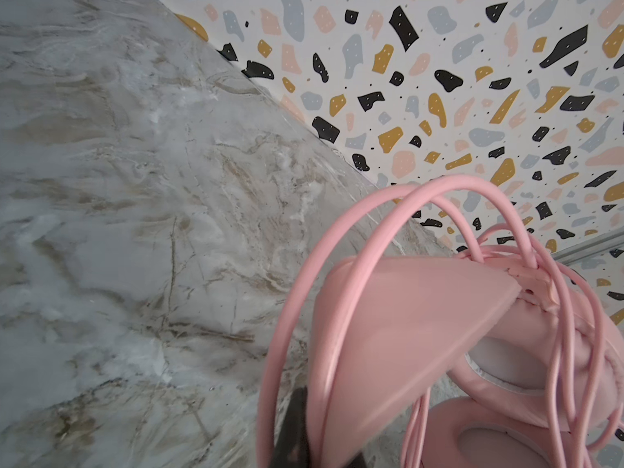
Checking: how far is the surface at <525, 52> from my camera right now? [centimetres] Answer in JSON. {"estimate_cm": 42.4}
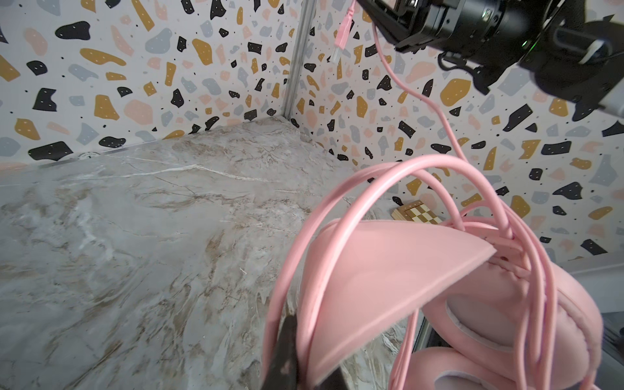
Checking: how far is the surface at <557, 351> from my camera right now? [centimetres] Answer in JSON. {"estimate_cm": 12.0}
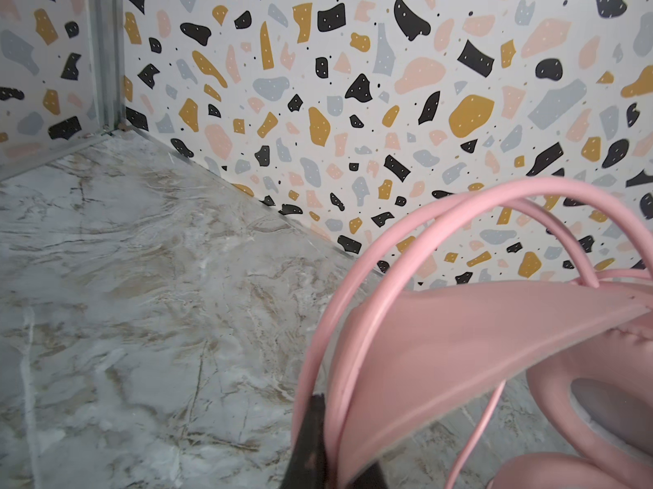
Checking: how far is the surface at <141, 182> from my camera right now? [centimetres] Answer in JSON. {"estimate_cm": 48.7}
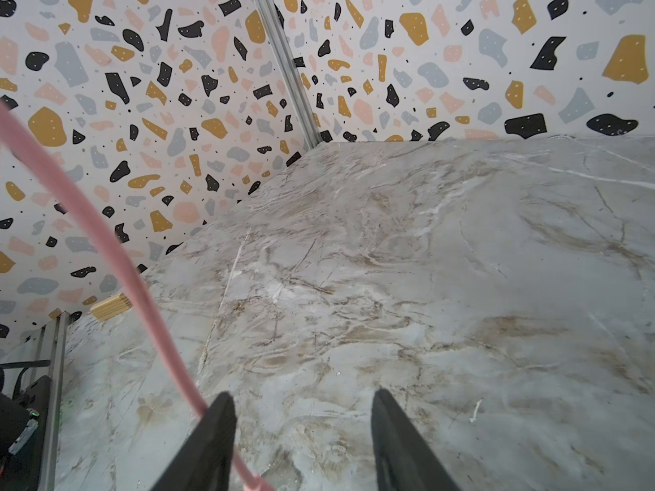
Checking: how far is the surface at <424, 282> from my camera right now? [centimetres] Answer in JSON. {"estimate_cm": 33.1}
